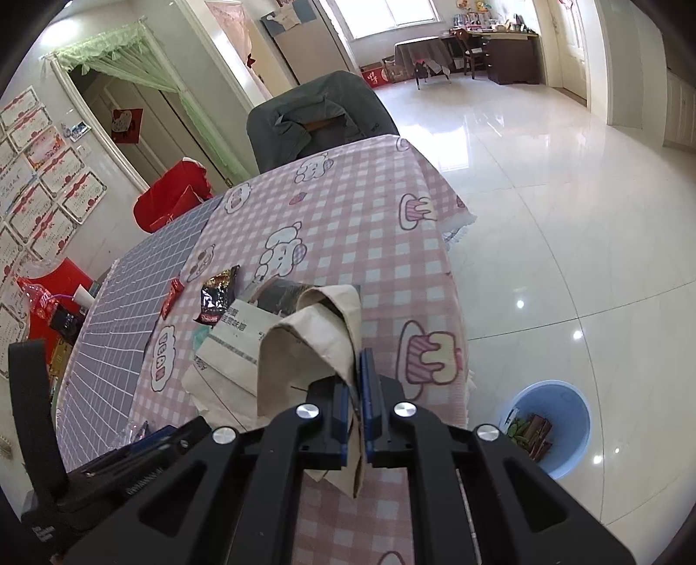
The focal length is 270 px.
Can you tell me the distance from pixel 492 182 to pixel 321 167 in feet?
4.120

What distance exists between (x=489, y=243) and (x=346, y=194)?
0.944 meters

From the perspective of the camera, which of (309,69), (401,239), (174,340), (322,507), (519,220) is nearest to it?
(322,507)

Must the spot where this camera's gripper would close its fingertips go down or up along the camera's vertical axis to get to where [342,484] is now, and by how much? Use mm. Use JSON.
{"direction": "down", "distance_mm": 58}

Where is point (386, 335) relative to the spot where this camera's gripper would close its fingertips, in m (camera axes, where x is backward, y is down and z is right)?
(-0.049, -0.007, 0.024)

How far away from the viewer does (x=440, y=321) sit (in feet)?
0.555

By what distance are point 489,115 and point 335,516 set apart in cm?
257.2

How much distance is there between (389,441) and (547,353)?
0.904 m

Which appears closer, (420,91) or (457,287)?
(457,287)

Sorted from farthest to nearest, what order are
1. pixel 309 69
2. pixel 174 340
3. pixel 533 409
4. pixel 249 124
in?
pixel 309 69 → pixel 249 124 → pixel 533 409 → pixel 174 340

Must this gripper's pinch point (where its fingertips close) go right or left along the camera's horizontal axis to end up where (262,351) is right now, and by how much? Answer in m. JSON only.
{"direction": "left", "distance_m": 0.043}

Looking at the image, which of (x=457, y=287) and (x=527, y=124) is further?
(x=527, y=124)

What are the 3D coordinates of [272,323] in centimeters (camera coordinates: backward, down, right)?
(-17.0, 2.1, -5.1)

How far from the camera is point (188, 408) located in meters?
0.205

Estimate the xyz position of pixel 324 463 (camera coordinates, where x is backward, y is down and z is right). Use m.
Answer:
(-0.066, 0.050, -0.007)

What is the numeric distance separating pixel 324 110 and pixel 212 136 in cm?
150.3

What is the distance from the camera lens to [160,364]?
25.9 centimetres

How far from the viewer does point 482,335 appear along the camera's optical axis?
2.706 ft

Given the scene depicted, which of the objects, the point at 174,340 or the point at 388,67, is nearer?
the point at 174,340

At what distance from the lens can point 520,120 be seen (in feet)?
4.983

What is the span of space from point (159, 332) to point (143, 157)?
2315 millimetres

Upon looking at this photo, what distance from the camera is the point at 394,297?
0.193 metres

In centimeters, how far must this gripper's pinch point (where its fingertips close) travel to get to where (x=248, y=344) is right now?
7.4

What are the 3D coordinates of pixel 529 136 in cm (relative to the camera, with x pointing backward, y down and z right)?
(-135.7, -110.6, 128.5)

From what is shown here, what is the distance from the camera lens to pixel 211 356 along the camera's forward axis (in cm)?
16.1

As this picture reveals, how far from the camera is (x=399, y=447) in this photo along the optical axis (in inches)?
2.62

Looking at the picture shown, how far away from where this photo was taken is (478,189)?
1.230m
